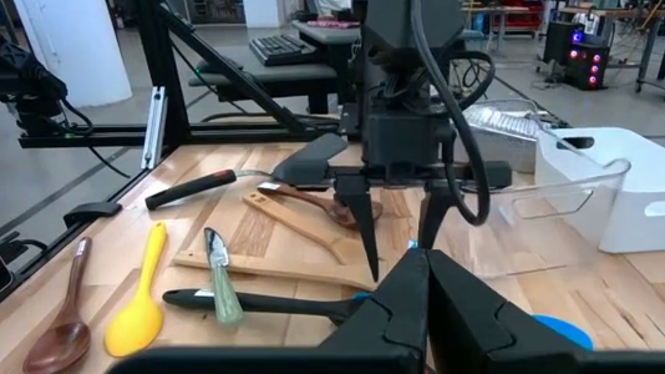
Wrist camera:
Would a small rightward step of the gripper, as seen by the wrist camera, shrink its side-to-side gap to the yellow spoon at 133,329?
no
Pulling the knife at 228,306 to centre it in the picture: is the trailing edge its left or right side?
left
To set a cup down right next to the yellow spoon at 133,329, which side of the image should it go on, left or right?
left
